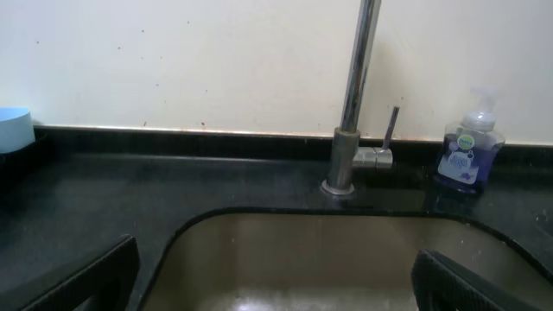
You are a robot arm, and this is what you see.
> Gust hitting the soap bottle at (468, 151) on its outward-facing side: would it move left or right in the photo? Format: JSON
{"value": "left"}
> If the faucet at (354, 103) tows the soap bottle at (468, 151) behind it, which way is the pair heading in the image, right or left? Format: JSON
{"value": "left"}
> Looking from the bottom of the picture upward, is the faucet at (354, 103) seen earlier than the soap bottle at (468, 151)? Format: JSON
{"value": "no"}
